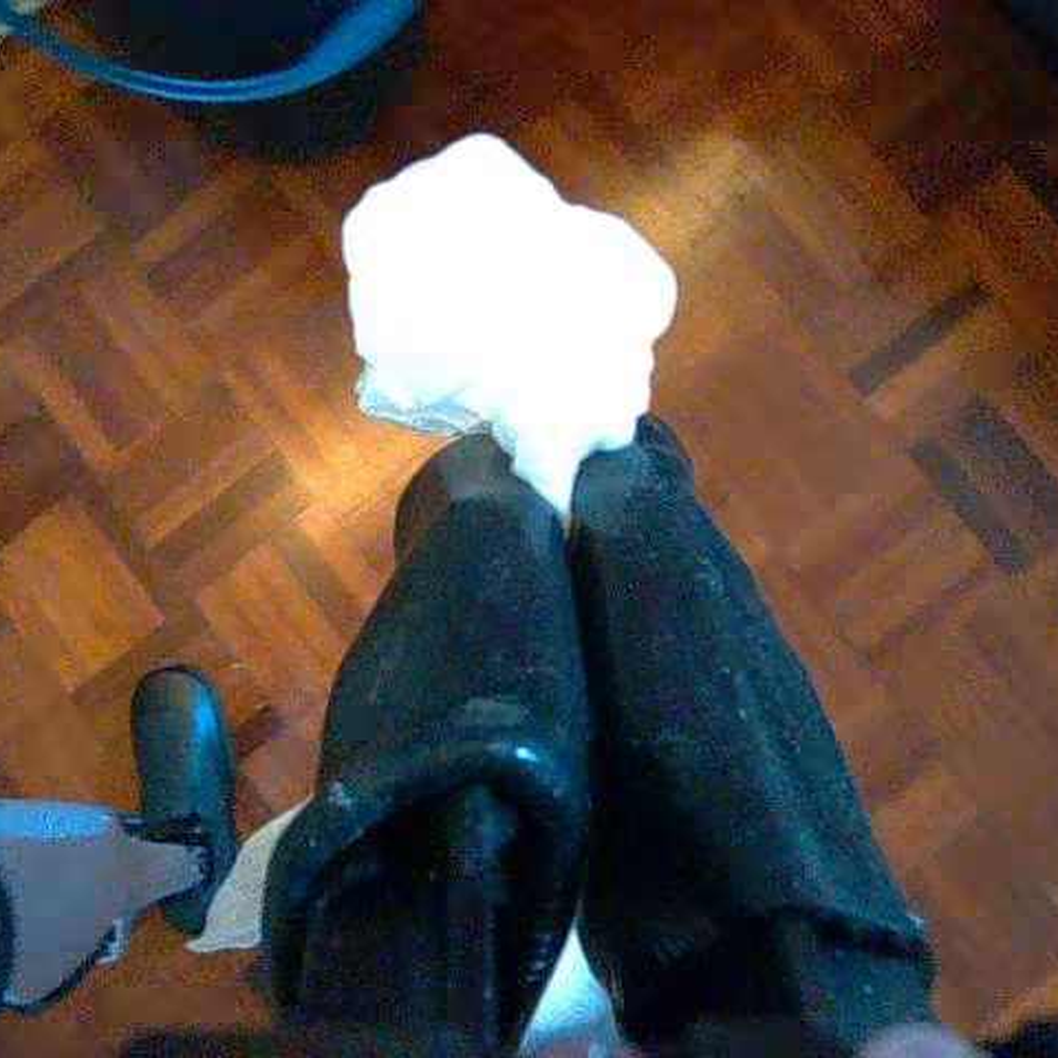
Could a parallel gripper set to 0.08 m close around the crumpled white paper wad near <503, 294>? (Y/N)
Y
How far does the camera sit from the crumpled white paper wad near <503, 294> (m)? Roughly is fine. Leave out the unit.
0.08
